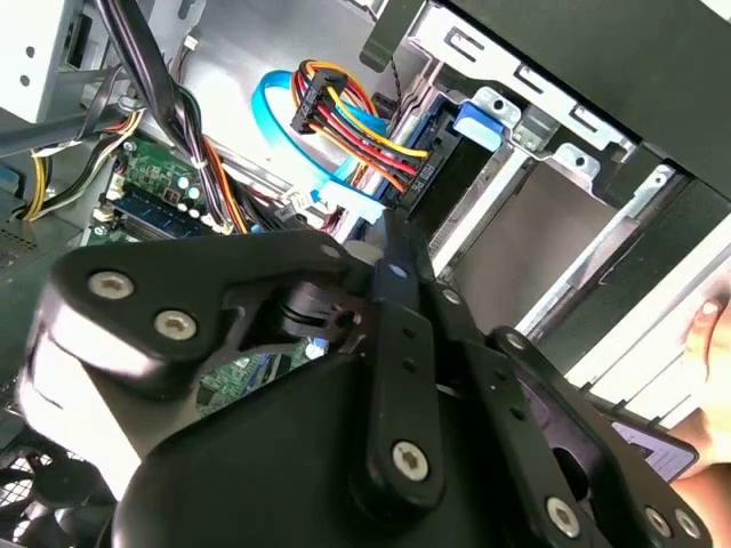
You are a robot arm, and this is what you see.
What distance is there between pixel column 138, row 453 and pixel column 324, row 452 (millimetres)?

Roughly 26 mm

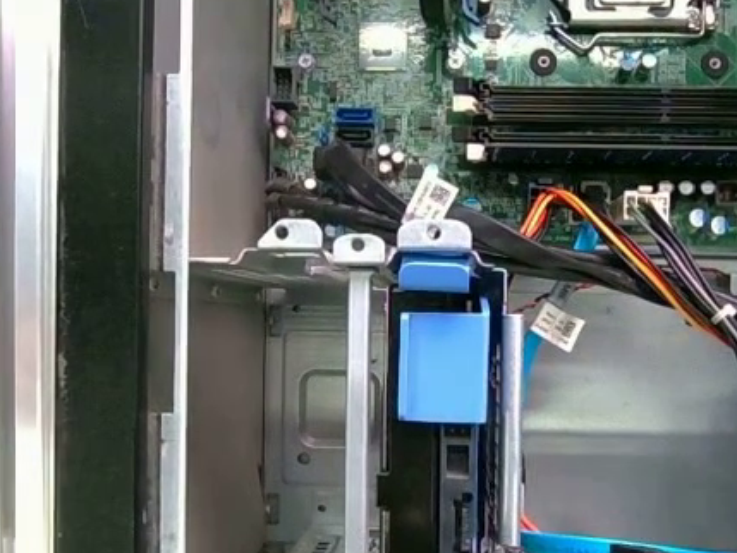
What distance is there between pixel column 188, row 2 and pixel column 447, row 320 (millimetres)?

Roughly 94 mm

